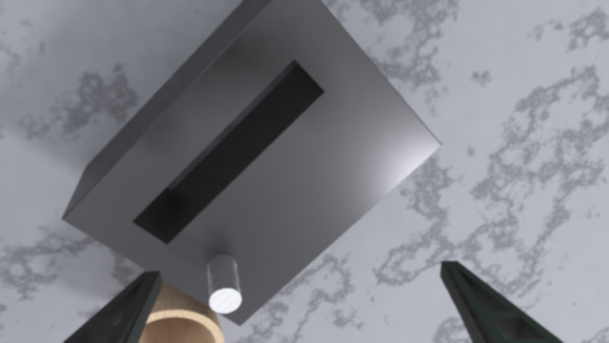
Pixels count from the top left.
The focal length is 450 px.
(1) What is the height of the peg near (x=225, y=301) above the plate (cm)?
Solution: Roughly 2.3 centimeters
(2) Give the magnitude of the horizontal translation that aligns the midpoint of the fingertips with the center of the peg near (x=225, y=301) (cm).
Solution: Roughly 4.7 centimeters
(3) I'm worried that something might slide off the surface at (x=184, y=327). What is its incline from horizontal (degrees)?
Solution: Roughly 80 deg
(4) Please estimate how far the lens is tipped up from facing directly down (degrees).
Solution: Roughly 29 deg
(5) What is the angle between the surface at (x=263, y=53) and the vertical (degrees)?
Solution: Roughly 90 deg
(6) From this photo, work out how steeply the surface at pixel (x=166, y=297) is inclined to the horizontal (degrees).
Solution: Roughly 81 deg
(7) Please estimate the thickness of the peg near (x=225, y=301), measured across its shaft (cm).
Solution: Roughly 1.3 centimeters
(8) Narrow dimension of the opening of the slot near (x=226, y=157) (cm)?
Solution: Roughly 1.8 centimeters
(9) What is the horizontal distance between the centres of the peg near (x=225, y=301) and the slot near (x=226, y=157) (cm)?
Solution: Roughly 5.3 centimeters
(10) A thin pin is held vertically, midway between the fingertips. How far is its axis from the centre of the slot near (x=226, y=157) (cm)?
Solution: Roughly 2.0 centimeters
